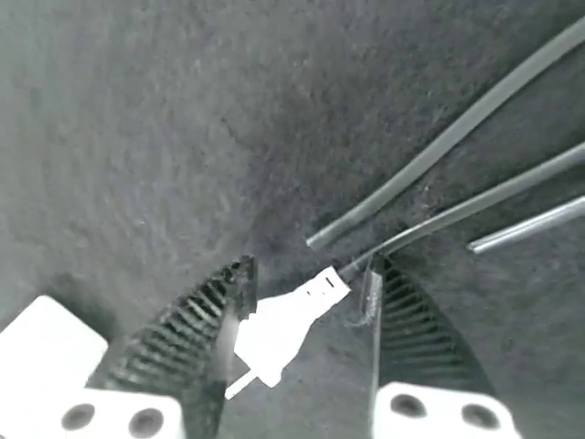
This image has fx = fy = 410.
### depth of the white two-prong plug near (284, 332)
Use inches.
5.2 in.

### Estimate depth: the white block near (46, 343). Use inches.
5.4 in.

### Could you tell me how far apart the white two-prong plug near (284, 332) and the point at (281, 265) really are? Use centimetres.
2.3 cm.

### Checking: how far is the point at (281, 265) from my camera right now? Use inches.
5.0 in.

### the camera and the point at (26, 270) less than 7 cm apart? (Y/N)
N.

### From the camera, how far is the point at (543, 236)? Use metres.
0.111 m.

